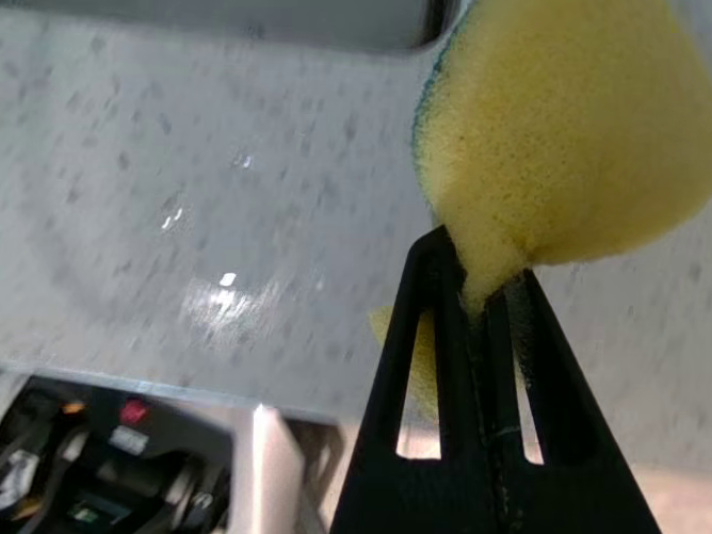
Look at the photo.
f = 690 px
larger camera distance the point at (179,240) or the point at (543,81): point at (179,240)
estimated depth of the point at (80,191) (inches): 7
closest between the point at (43,99) and the point at (669,96): point at (669,96)
3D dist the point at (669,96) to the point at (113,233) (inches): 5
camera-to-point at (113,233) distance (inches): 7
